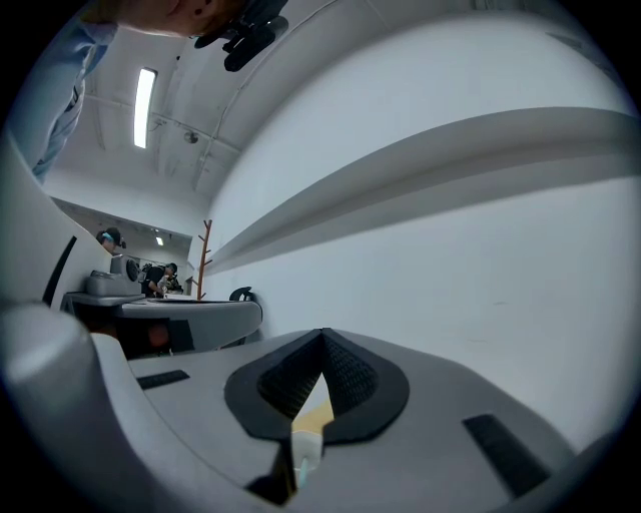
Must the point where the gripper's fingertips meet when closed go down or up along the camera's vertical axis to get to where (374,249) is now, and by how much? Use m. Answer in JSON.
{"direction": "up", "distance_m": 0.068}

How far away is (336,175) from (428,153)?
0.978 ft

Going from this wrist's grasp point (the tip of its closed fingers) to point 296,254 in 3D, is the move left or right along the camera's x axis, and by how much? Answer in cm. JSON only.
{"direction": "left", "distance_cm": 11.8}

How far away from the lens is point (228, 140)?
1.638 meters

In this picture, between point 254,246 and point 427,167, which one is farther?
point 254,246

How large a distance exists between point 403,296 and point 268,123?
1914 mm

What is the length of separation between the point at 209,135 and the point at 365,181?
94.38 inches

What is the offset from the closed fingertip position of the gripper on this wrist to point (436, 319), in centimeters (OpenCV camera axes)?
(31.6, 12.2, 22.8)

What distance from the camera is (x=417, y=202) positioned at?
425 millimetres

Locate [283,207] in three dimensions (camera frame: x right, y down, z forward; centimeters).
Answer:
(-17.2, -21.1, 65.8)

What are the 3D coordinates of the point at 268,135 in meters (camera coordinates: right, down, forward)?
(-0.469, -1.051, 1.097)

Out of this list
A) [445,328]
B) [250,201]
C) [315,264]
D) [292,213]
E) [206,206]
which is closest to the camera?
[445,328]

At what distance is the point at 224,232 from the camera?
1.216 meters

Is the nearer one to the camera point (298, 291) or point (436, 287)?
point (436, 287)

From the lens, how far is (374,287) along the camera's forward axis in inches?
18.55

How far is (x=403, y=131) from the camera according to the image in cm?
31.9

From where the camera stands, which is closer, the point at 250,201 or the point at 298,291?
the point at 298,291

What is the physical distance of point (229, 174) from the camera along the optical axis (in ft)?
6.119

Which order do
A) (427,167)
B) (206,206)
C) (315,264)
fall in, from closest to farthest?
(427,167)
(315,264)
(206,206)

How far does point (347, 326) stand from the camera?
1.645 ft

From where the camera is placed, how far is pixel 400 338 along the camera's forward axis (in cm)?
38.3

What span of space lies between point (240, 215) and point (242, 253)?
377 mm

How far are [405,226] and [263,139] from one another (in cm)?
146.3

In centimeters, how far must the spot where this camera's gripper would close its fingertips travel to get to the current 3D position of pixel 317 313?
52.3

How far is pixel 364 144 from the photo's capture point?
1.309ft

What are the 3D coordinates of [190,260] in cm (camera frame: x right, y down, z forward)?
(-262.8, 11.1, 247.6)
